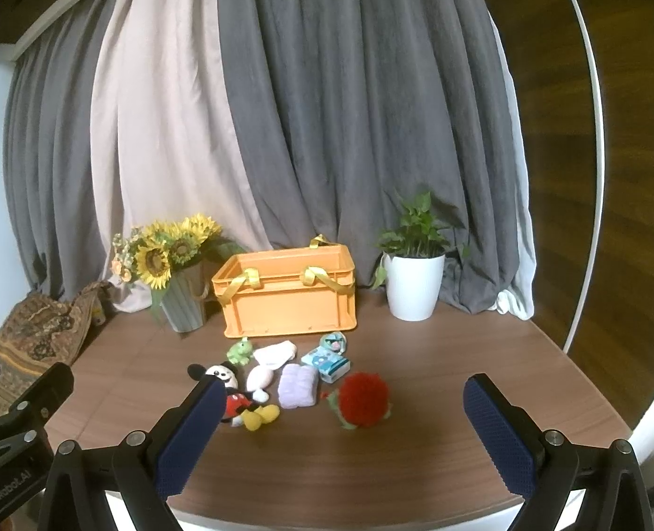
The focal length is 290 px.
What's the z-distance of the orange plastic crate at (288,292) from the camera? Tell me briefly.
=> Looks like 57.0 cm.
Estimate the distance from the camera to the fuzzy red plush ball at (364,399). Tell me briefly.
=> 35.4 cm or so.
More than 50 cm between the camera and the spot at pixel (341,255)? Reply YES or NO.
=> YES
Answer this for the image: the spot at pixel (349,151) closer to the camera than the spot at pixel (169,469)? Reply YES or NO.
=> NO
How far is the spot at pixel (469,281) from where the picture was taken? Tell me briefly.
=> Estimated at 64.3 cm.
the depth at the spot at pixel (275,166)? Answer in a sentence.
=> It's about 64.5 cm away.
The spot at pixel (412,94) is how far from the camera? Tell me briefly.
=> Roughly 54.7 cm from the viewpoint.
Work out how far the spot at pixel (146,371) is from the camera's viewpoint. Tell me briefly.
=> Around 48.8 cm.
